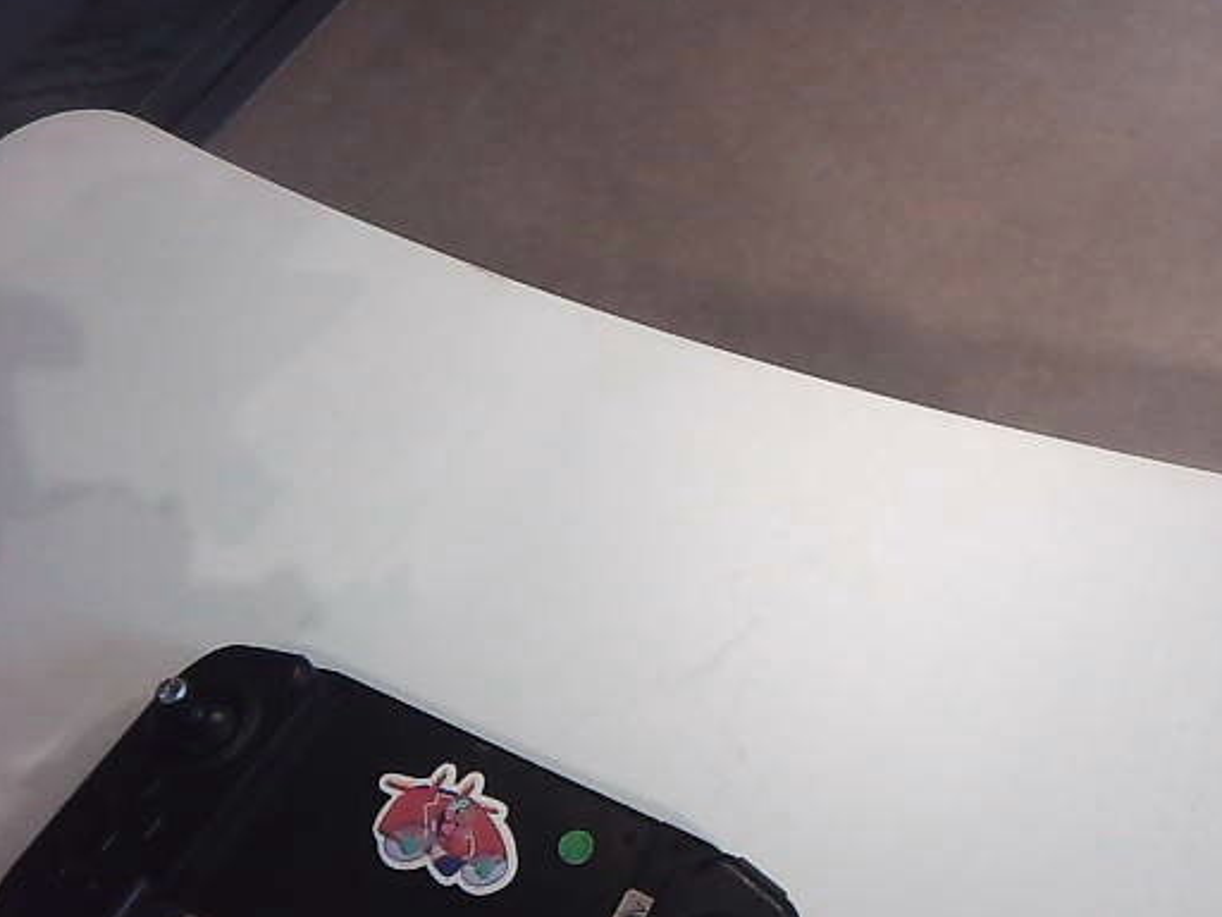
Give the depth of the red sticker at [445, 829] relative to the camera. 30.7 cm.
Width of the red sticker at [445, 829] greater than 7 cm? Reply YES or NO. NO.
